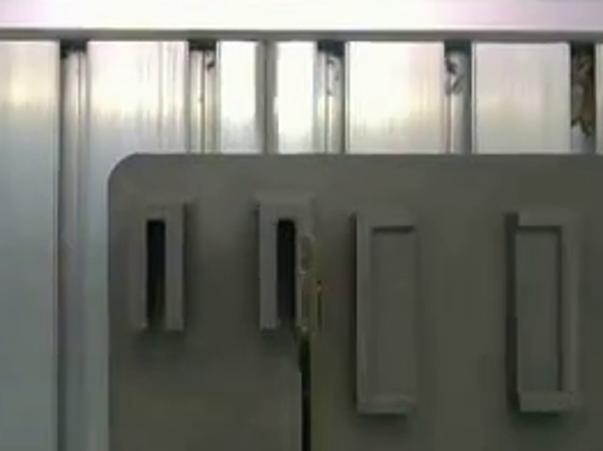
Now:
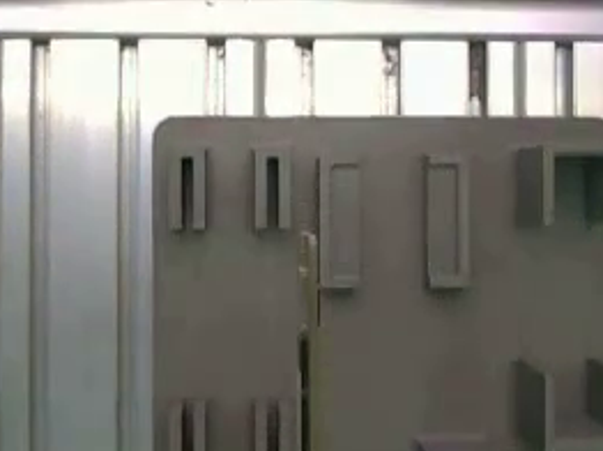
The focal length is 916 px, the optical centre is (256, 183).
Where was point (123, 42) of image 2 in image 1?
[65, 45]
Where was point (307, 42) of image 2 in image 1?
[335, 45]
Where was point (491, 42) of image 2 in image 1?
[602, 45]
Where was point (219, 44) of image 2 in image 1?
[208, 48]
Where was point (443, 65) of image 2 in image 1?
[532, 78]
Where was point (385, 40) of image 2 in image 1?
[448, 42]
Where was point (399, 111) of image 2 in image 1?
[469, 145]
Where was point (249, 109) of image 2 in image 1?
[251, 141]
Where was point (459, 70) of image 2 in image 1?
[556, 84]
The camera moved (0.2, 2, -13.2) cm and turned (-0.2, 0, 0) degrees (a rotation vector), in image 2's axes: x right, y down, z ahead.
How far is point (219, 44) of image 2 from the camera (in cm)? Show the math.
Same point in image 1: (208, 48)
Lens distortion: small
With the camera's turn undone = (208, 48) rotated by (0.2, 0, 0) degrees = (208, 45)
Parallax in x = 208 - 219 = -11 px
Pixels from centre = 208 - 256 = -48 px
Depth = (focal length · move right - pixels from centre · move ahead) / parallax = (916 · 0.2 - (-48) · (-13.2)) / (-11) = (183.2 - 633.6) / (-11) = -450.4 / (-11) = 40.9 cm
